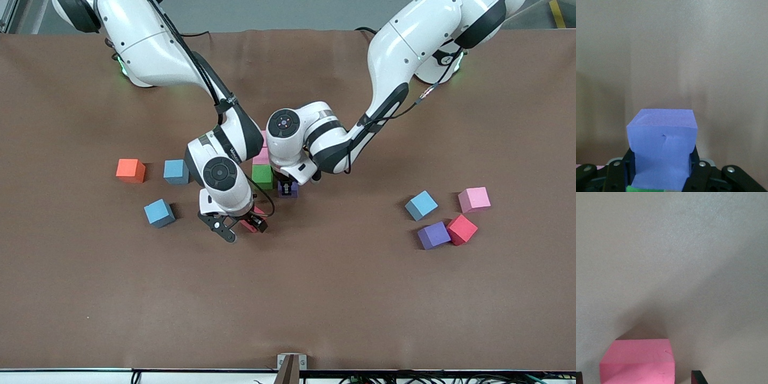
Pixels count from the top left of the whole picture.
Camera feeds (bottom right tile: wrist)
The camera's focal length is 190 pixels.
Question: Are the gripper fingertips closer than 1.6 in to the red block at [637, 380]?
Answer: yes

